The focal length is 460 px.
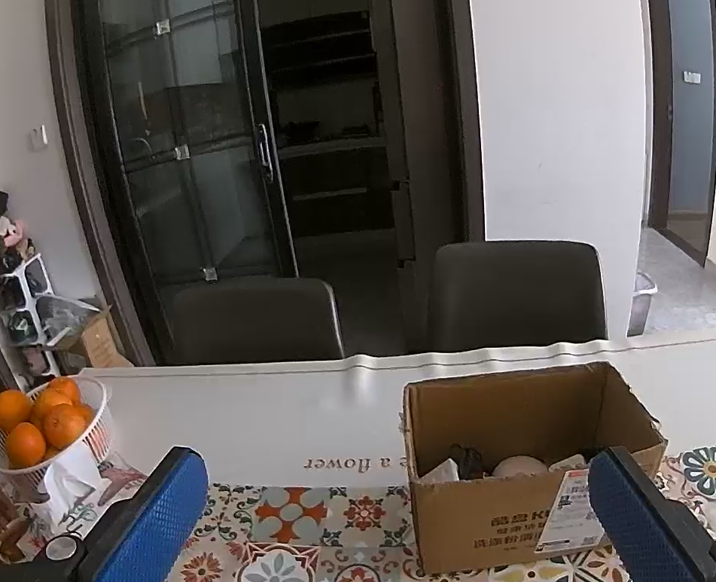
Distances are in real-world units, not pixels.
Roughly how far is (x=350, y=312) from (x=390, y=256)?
81.0 cm

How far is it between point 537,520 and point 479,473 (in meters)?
0.143

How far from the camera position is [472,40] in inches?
51.03

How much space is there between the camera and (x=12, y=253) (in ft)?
5.377

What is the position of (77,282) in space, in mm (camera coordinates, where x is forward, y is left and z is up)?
(1841, 1289, 56)

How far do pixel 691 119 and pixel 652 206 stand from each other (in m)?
0.866

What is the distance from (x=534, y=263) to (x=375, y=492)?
604 mm

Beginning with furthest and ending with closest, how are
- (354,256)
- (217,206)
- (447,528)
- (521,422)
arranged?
(354,256) > (217,206) > (521,422) > (447,528)

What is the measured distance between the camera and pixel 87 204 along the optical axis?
5.504ft

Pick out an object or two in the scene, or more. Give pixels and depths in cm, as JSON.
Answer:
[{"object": "open cardboard box", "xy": [508, 519], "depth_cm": 37.1}]

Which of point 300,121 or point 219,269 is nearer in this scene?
point 219,269

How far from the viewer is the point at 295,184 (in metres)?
3.624

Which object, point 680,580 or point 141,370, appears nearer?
point 680,580

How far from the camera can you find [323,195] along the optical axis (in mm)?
3642

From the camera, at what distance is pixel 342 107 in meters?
3.480

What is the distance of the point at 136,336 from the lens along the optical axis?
198.0cm

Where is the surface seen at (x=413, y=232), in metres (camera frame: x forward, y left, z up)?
(1.864, -0.224, 0.239)

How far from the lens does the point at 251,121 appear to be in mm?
1601
